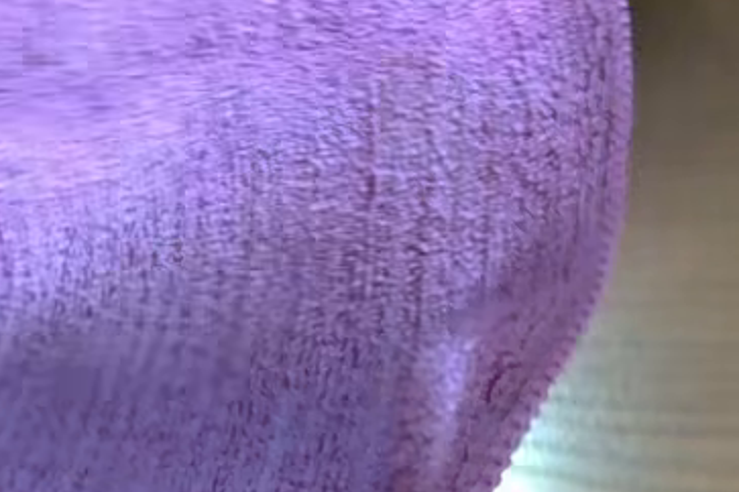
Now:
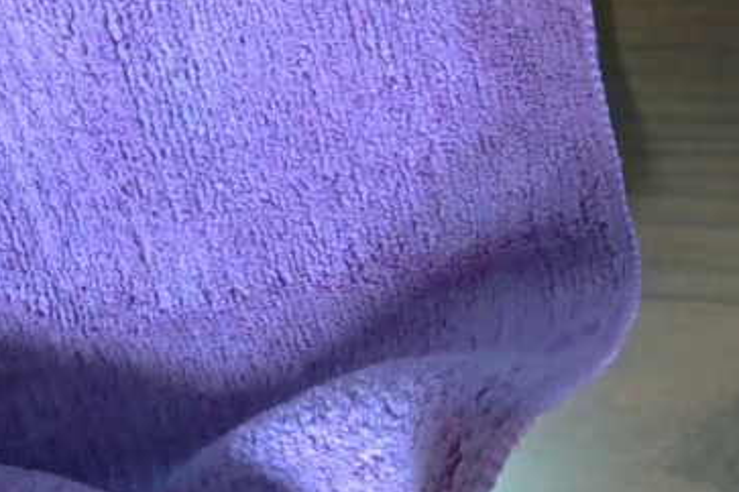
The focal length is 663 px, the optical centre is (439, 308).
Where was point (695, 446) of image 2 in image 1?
out of view
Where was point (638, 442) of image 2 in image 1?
out of view
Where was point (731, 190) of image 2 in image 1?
out of view
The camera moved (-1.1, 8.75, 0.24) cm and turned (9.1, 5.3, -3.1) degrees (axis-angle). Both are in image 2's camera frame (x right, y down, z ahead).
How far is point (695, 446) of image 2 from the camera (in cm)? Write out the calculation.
Same point in image 1: out of view, so can't triangulate
Depth by eye ≈ 18.5 cm
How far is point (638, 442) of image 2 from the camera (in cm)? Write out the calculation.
Same point in image 1: out of view, so can't triangulate
Depth by eye ≈ 18.7 cm
